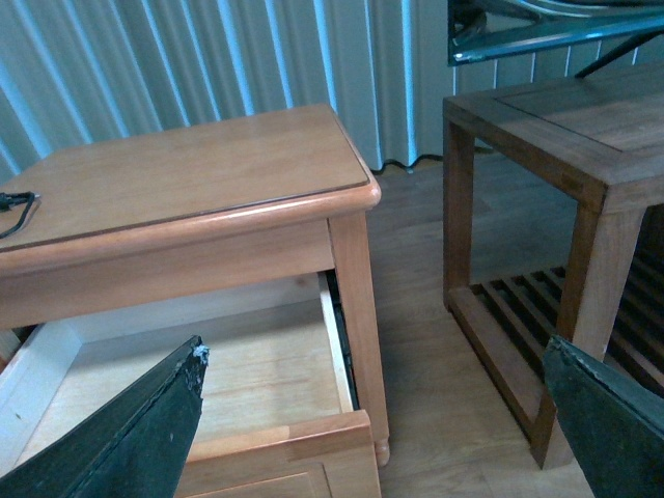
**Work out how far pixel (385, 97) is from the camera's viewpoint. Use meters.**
about 1.50 metres

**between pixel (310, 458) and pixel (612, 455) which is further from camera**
pixel (310, 458)

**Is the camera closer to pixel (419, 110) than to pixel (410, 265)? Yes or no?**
no

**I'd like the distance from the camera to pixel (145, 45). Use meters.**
about 1.33 metres

